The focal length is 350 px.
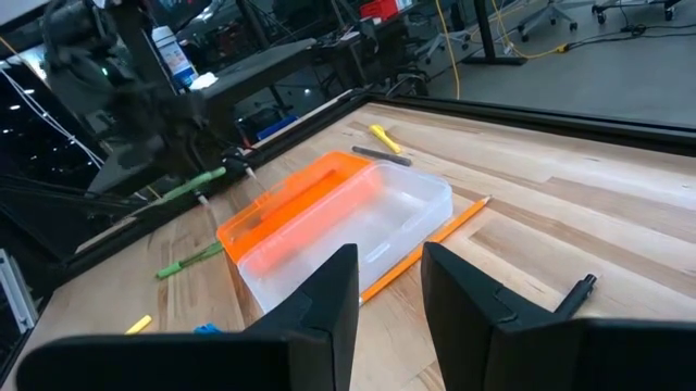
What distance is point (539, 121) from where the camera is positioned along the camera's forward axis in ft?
1.428

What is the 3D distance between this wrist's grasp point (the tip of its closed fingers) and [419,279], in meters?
0.220

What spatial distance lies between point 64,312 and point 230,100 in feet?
2.188

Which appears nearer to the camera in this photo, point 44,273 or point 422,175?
point 422,175

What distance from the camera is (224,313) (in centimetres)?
39.0

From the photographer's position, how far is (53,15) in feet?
1.411

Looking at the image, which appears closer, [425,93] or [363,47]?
[425,93]

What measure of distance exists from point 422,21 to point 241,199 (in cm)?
359.2

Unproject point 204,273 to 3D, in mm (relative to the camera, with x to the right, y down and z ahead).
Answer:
(-204, 106, 478)

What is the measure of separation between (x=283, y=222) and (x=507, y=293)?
0.433 meters

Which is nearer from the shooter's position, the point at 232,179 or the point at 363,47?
the point at 232,179

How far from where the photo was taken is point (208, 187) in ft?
2.366

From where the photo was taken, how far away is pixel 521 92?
2.623m

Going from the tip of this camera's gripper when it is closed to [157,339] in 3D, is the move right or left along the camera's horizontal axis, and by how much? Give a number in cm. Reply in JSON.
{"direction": "left", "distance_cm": 3.0}

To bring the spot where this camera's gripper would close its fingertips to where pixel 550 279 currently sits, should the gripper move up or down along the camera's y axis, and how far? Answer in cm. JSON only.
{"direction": "down", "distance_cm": 4.5}

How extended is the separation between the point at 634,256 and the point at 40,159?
12.918 feet

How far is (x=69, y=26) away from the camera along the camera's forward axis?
1.407 ft

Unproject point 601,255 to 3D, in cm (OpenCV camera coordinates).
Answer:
(18.6, 4.6, 26.2)

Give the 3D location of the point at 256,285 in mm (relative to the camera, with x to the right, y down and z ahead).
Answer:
(-105, 96, 375)

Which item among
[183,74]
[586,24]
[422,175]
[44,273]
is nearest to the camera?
[422,175]

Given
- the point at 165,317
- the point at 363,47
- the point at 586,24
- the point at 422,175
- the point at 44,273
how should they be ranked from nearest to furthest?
1. the point at 422,175
2. the point at 165,317
3. the point at 44,273
4. the point at 363,47
5. the point at 586,24

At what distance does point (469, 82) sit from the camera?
10.506ft

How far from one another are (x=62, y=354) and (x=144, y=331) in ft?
1.541

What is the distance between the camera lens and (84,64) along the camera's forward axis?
0.410 meters

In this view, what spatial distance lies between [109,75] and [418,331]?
18.20 inches

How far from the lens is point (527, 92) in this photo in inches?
101.34

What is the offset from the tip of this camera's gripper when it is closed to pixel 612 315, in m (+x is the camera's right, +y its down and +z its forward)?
(0.155, 0.059, 0.115)
